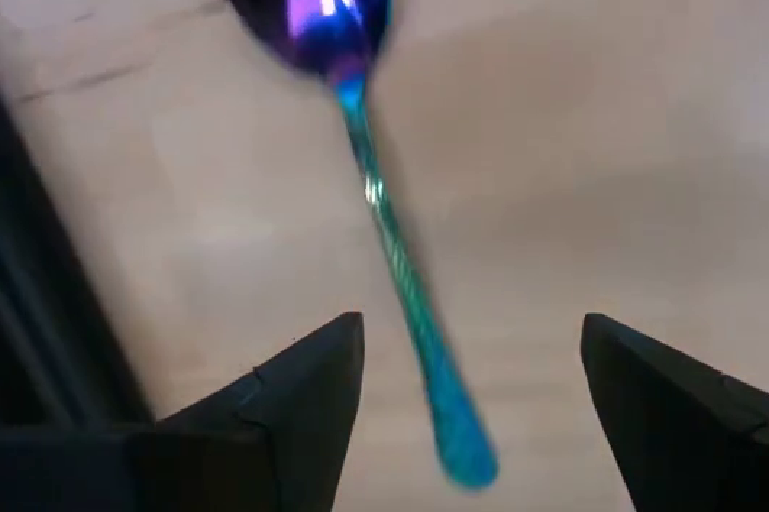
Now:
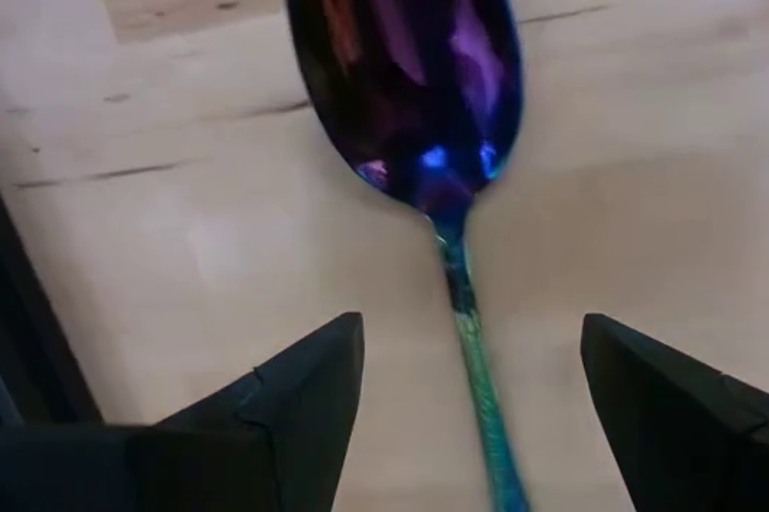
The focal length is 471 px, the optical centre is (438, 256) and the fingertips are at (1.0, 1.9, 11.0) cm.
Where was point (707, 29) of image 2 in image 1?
out of view
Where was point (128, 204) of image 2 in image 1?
[105, 109]
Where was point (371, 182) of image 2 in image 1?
[281, 57]
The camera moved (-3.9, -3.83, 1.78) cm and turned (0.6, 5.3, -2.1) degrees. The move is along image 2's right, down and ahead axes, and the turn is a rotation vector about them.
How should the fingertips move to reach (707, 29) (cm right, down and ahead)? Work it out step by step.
In image 1: out of view, so can't triangulate
Depth ≈ 10.0 cm
Right of the camera = (x − centre x) × depth / focal length = (707 − 438) × 10.0 / 471 = 5.7 cm
Down from the camera = (y − centre y) × depth / focal length = (29 − 256) × 10.0 / 471 = -4.8 cm
From the fingertips = (right, down, depth) − fingertips = (5.7, -4.8, 10.0) − (1.0, 1.9, 11.0) = (4.7, -6.7, -1.0) cm
Is that point where the fingertips would close? no
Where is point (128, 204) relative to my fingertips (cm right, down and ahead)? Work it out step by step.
In image 1: (105, 109)
Lens distortion: small
Without the rotation = (105, 109) rotated by (-0.6, -5.3, 2.1) degrees = (42, 90)
Parallax in y = 90 − 204 = -114 px
Pixels from centre = 90 − 256 = -166 px
Depth = (focal length × move down − pixels from centre × move ahead) / parallax = (471 × (-3.83) − (-166) × 1.78) / (-114) = (-1803.93 − (-295.48)) / (-114) = -1508.45 / (-114) = 13.2 cm
Right of the camera = (x − centre x) × depth / focal length = (128 − 438) × 13.2 / 471 = -8.7 cm
Down from the camera = (y − centre y) × depth / focal length = (204 − 256) × 13.2 / 471 = -1.5 cm
From the fingertips = (right, down, depth) − fingertips = (-8.7, -1.5, 13.2) − (1.0, 1.9, 11.0) = (-9.7, -3.4, 2.2) cm
Is that point where the fingertips would close? no
